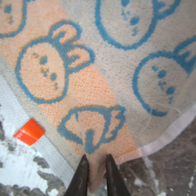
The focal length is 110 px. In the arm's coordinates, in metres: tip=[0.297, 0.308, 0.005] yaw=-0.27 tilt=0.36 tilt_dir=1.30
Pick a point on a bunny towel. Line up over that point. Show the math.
Bunny towel: at (94, 67)
Going straight down, the gripper lands at: (96, 161)
Error right in the picture ≈ -0.002 m
Error up in the picture ≈ 0.073 m
Picture right, in the arm's axes = (cos(yaw), sin(yaw)) = (cos(-0.27), sin(-0.27)) = (0.964, -0.267)
Picture up, in the arm's axes = (-sin(yaw), cos(yaw)) = (0.267, 0.964)
Move = error right * picture right + error up * picture up = -0.002 * (0.964, -0.267) + 0.073 * (0.267, 0.964) = (0.018, 0.071) m
Target = tip + move = (0.297, 0.308) + (0.018, 0.071) = (0.315, 0.379) m
Length of the move = sqrt(0.018^2 + 0.071^2) = 0.073 m
Lined up before the move (within 0.02 m)? 0.073 >= 0.02, so no
